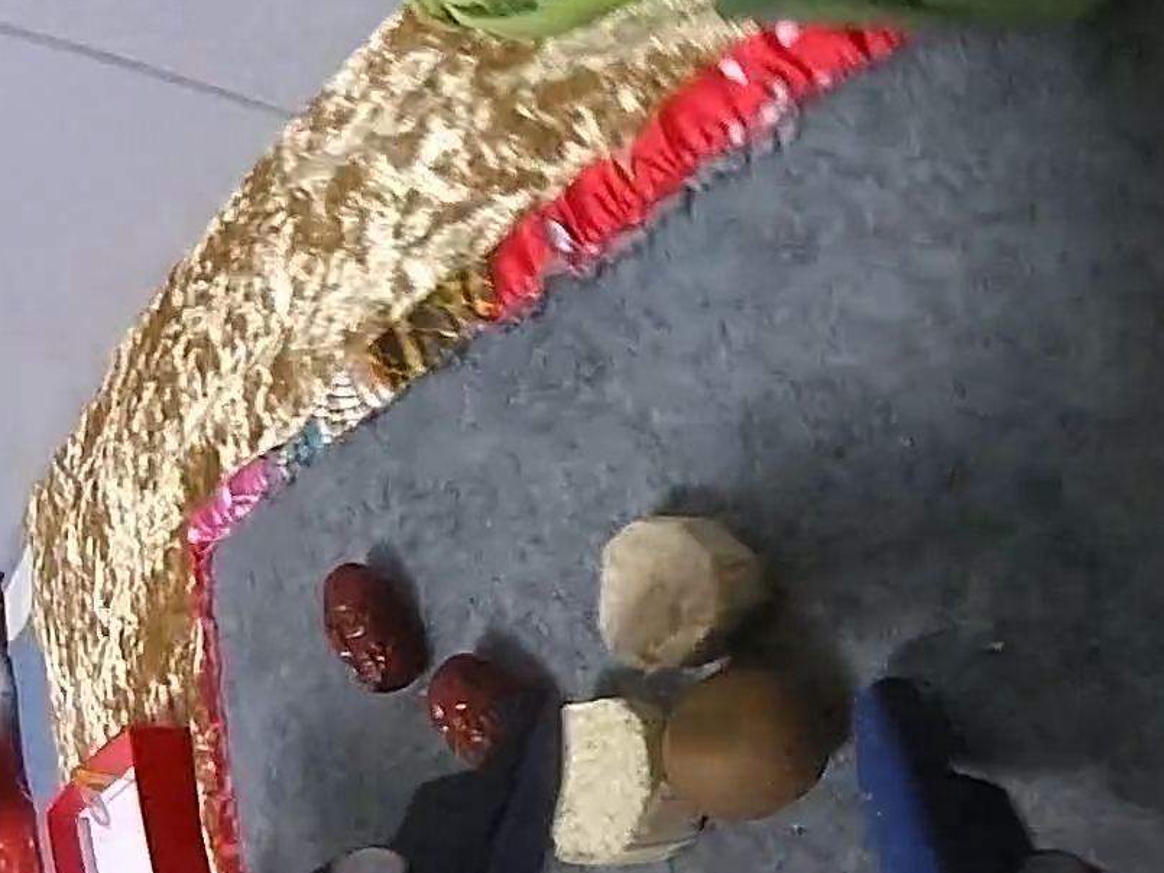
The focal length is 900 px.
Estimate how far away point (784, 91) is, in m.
0.127
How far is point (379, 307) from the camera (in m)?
0.208
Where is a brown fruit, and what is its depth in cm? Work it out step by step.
Position in the image: (743, 746)
Edges: (668, 785), (809, 708)
Apparent size = sqrt((809 - 668)^2 + (785 - 708)^2) = 161 px
True size: about 2.3 cm
Depth = focal length * true size / apparent size = 900 * 2.3 / 161 = 12.9 cm
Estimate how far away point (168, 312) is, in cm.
32.0
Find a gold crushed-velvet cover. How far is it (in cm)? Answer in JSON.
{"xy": [391, 185], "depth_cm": 21.3}
